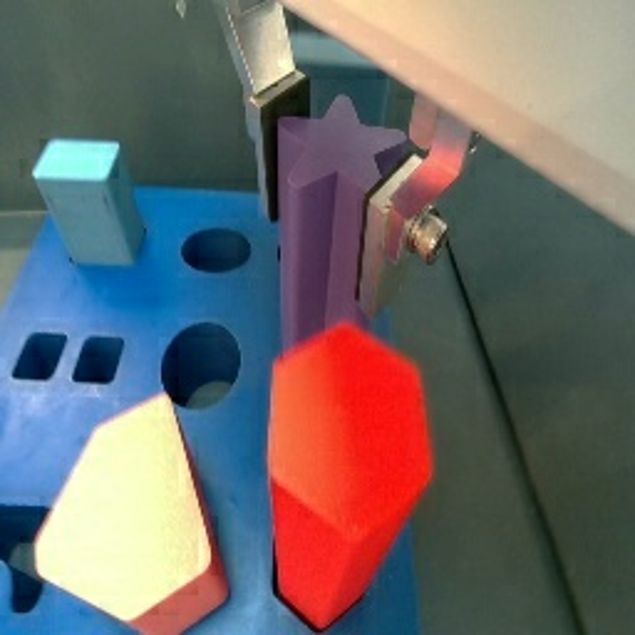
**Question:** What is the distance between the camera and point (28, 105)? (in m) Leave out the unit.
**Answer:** 0.298

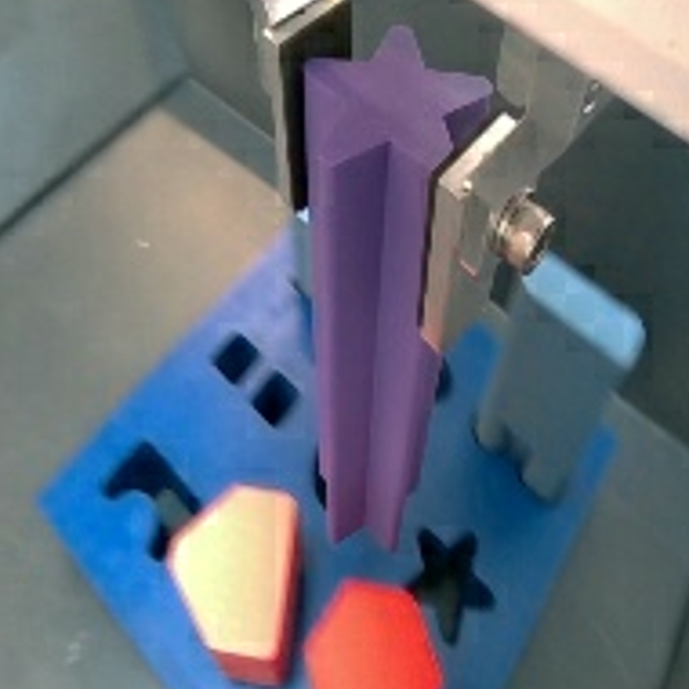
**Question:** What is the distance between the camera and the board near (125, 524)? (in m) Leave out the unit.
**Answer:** 0.294

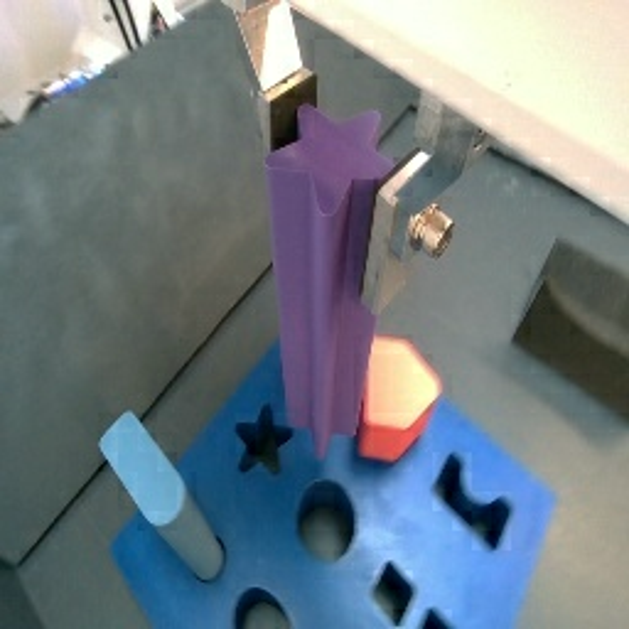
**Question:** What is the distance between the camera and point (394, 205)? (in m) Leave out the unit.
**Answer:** 0.109

